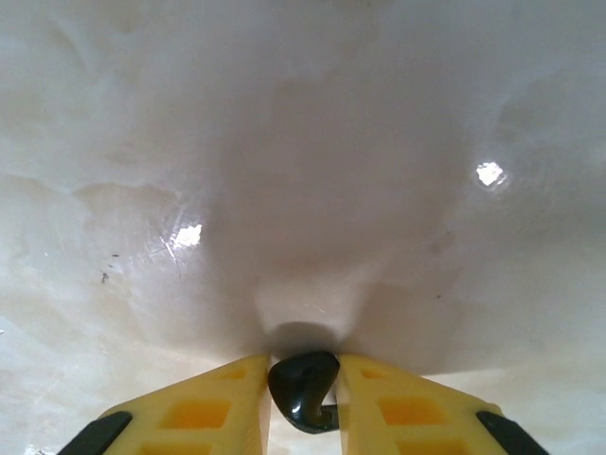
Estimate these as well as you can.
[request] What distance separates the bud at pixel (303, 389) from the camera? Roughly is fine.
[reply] 3 inches
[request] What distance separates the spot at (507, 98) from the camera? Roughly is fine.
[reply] 2 inches
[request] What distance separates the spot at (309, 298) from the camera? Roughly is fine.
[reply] 3 inches
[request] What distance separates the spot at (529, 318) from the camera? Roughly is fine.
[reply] 3 inches
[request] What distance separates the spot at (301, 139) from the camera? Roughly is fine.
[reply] 2 inches
